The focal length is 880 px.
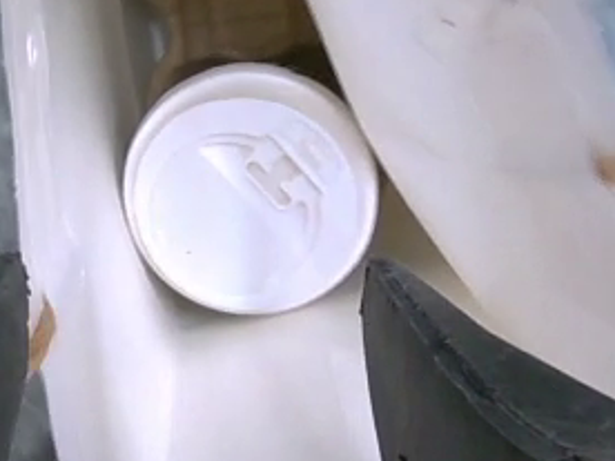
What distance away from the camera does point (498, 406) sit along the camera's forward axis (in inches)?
3.42

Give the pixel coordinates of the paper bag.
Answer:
(477, 63)

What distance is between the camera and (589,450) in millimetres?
74

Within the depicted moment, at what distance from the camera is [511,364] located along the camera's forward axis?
0.10 m

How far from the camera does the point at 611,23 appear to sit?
0.60 m

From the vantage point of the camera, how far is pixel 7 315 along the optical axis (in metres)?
0.13

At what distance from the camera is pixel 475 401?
8.9 centimetres

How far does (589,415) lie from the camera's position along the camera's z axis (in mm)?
85
